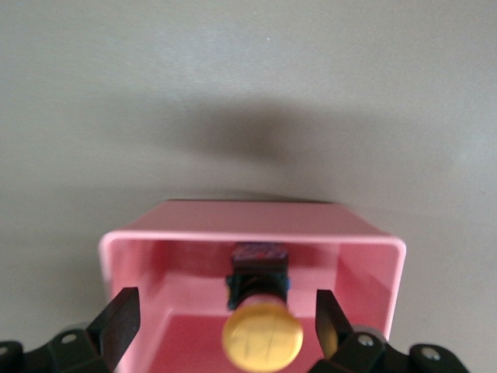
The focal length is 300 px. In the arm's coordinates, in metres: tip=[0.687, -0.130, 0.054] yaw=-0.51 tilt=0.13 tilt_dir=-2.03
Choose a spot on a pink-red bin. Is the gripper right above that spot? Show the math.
Pink-red bin: at (256, 233)
Going straight down, the gripper lands at: (230, 297)
Offset right in the image ≈ 0.014 m
Offset up in the image ≈ 0.040 m
Image right, in the arm's axes = (cos(yaw), sin(yaw)) = (cos(-0.51), sin(-0.51)) = (0.873, -0.488)
Image up, in the arm's axes = (-sin(yaw), cos(yaw)) = (0.488, 0.873)
Move = offset right × image right + offset up × image up = 0.014 × (0.873, -0.488) + 0.040 × (0.488, 0.873) = (0.032, 0.028) m
Goal = tip + move = (0.687, -0.130) + (0.032, 0.028) = (0.719, -0.102) m
Distance to move = √(0.032² + 0.028²) = 0.043 m
Lined up (within 0.02 m)? 0.043 ≥ 0.02, so no
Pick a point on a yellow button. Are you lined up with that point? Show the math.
Yellow button: at (262, 336)
Going straight down, the gripper lands at: (230, 297)
Offset right in the image ≈ 0.015 m
Offset up in the image ≈ -0.005 m
Image right, in the arm's axes = (cos(yaw), sin(yaw)) = (cos(-0.51), sin(-0.51)) = (0.873, -0.488)
Image up, in the arm's axes = (-sin(yaw), cos(yaw)) = (0.488, 0.873)
Move = offset right × image right + offset up × image up = 0.015 × (0.873, -0.488) + (-0.005) × (0.488, 0.873) = (0.011, -0.012) m
Goal = tip + move = (0.687, -0.130) + (0.011, -0.012) = (0.698, -0.142) m
Distance to move = √(0.011² + (-0.012)²) = 0.016 m
Lined up (within 0.02 m)? 0.016 < 0.02, so yes
